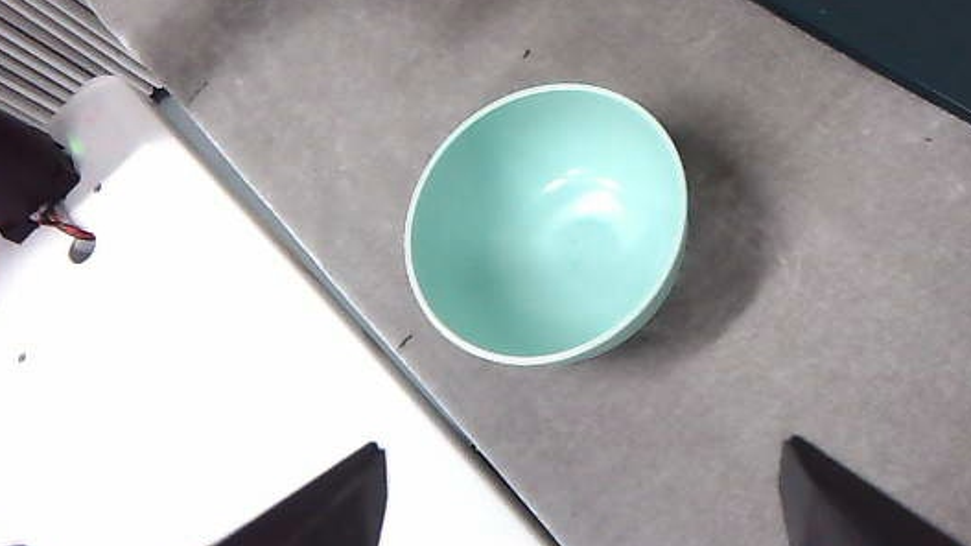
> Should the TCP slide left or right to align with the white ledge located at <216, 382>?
left
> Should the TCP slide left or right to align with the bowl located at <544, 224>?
left
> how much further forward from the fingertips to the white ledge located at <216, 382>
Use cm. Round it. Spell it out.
twenty-seven centimetres
